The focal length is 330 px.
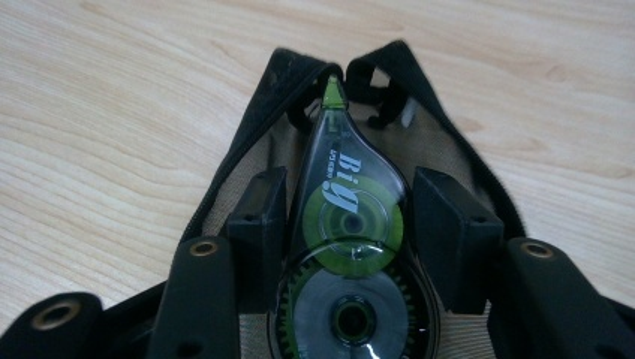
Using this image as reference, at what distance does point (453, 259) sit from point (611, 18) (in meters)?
0.269

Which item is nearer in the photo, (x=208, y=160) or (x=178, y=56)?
(x=208, y=160)

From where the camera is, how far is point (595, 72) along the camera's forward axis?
211 millimetres

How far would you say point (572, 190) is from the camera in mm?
179

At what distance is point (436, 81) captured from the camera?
21.2 cm

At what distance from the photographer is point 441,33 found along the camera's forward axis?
0.751ft

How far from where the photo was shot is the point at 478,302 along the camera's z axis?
0.074 metres

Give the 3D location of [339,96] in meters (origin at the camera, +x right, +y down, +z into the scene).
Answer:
(0.007, -0.025, 0.099)

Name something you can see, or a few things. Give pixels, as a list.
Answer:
- black mesh zip pouch [247, 127]

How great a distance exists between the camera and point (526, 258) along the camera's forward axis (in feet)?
0.210

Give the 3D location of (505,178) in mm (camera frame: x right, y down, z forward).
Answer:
(107, 0, 183)

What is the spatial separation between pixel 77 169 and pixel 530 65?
0.972ft

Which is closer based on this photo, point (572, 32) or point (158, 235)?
point (158, 235)

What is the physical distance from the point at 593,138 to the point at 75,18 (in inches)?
14.48

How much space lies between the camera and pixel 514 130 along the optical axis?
0.641 ft

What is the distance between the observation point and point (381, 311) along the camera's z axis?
0.082m

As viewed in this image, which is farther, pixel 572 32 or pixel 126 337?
pixel 572 32

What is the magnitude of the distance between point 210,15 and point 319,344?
0.806 feet
